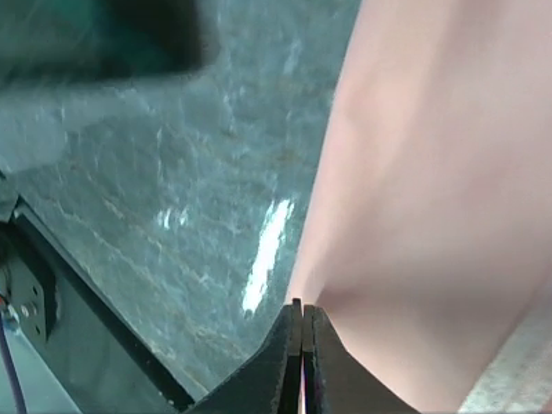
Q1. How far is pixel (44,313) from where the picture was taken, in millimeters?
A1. Its depth is about 350 millimeters.

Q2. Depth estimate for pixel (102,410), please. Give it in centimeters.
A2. It's about 35.1 centimeters away.

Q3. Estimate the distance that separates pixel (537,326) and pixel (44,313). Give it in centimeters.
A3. 31.9 centimeters or so.

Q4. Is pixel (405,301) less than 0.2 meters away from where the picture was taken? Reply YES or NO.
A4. YES

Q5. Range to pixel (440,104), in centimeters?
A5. 10.8 centimeters.

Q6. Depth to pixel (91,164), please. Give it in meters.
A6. 0.257 meters.

